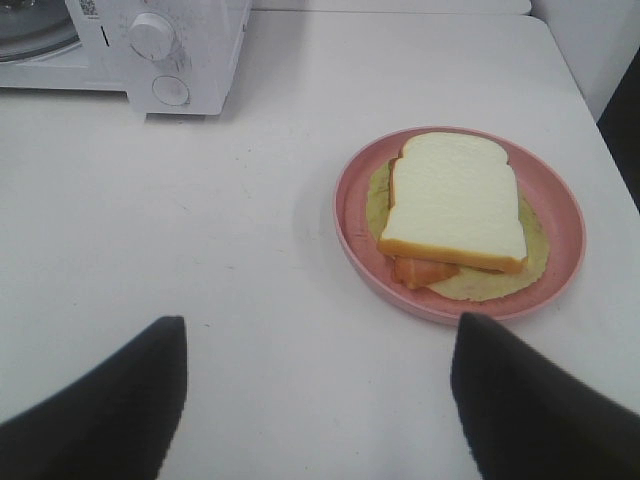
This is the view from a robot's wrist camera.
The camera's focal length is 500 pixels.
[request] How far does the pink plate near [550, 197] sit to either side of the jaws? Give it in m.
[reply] 0.210 right
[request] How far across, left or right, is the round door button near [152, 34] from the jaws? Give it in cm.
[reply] 13.7 left
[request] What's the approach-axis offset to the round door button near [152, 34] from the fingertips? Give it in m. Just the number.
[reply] 0.365
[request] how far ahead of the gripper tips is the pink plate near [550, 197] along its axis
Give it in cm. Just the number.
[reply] 31.7
